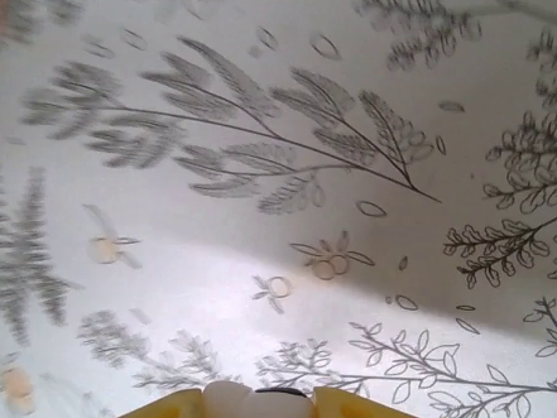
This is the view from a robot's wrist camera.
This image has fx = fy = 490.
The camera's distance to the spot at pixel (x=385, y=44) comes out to 10 cm.
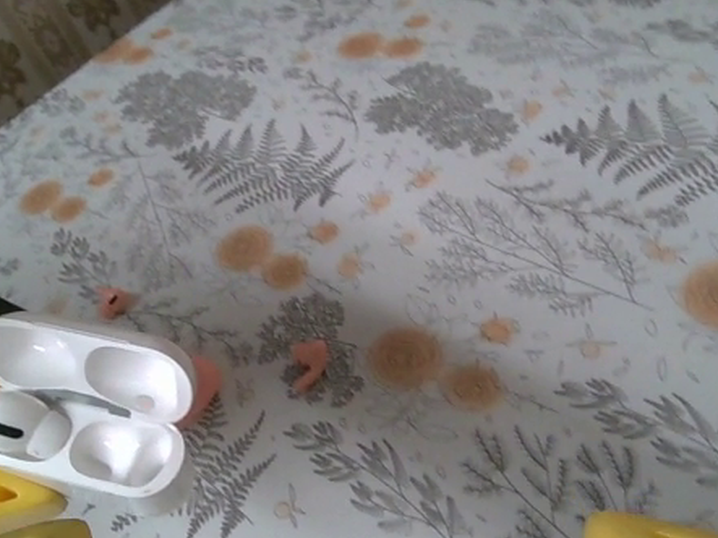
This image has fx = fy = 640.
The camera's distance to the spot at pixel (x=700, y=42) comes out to 47 cm.
